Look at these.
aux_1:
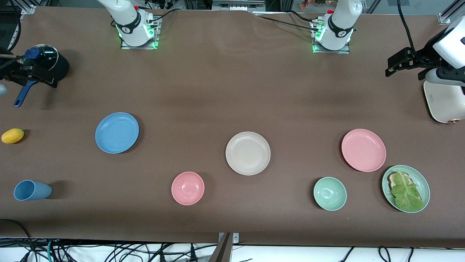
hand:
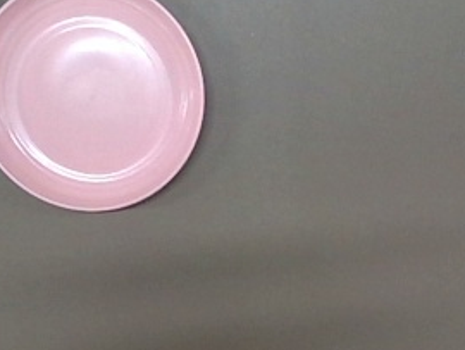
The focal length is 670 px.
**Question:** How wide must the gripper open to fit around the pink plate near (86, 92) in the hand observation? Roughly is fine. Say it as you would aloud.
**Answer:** Two hundred one millimetres.

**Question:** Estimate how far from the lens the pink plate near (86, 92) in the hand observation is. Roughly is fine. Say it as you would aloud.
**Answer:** Five hundred eighty-eight millimetres.

